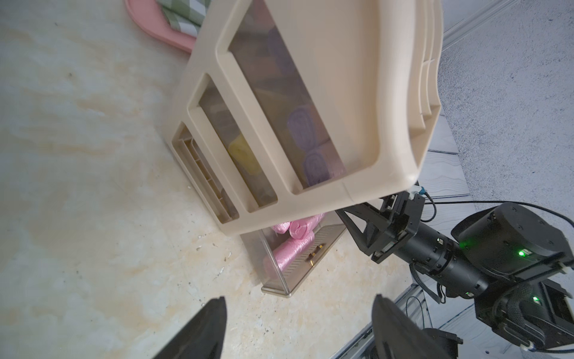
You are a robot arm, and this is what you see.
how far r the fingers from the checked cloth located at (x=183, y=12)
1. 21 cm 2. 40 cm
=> 2
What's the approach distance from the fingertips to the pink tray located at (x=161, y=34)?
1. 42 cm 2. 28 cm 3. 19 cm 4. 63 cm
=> 2
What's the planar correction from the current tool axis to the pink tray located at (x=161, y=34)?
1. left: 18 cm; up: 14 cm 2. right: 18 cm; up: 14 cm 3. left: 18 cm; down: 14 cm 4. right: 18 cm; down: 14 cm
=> 1
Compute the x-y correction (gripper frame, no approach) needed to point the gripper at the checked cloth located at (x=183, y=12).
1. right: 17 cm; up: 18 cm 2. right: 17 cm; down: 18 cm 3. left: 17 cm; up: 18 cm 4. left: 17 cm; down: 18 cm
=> 3
